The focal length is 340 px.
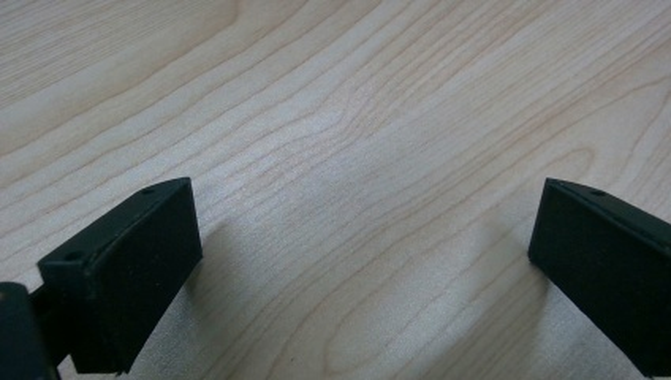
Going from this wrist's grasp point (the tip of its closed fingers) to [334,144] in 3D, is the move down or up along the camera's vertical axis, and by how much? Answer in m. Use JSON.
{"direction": "up", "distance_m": 0.022}

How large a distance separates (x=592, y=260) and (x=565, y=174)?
4.9cm

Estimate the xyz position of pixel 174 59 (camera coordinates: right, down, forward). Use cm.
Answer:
(-5.9, -4.8, 12.6)

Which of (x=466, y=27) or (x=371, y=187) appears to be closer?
(x=371, y=187)

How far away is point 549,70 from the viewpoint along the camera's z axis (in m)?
0.12

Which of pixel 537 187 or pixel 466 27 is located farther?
pixel 466 27

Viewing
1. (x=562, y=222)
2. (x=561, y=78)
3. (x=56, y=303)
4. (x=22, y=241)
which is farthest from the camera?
(x=561, y=78)

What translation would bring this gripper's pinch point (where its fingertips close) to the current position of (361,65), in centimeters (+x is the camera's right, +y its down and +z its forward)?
(0.0, -5.3, 1.1)

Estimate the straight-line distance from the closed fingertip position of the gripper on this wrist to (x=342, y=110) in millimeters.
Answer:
36

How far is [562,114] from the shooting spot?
0.12 m

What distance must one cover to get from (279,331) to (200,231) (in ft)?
0.12

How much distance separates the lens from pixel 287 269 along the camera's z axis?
0.10 m

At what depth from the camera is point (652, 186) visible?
106 mm

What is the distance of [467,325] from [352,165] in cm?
5.6

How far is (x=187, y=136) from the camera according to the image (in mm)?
112

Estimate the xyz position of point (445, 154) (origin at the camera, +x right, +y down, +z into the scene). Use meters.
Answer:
(0.035, -0.012, 0.110)

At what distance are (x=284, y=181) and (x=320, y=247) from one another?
0.078ft

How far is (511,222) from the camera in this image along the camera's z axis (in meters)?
0.10

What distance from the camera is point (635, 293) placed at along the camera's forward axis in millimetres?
60

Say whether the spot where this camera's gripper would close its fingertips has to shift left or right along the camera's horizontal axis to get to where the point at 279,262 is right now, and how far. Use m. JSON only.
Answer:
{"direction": "left", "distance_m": 0.025}

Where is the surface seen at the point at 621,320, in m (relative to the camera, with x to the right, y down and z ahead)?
(0.053, 0.024, 0.064)

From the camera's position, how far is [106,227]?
0.208 feet

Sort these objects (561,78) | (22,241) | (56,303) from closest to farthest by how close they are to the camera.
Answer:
1. (56,303)
2. (22,241)
3. (561,78)

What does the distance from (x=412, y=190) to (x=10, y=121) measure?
135mm

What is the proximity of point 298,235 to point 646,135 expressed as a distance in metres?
0.12

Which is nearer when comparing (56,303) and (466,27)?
(56,303)

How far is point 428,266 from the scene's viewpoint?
96mm
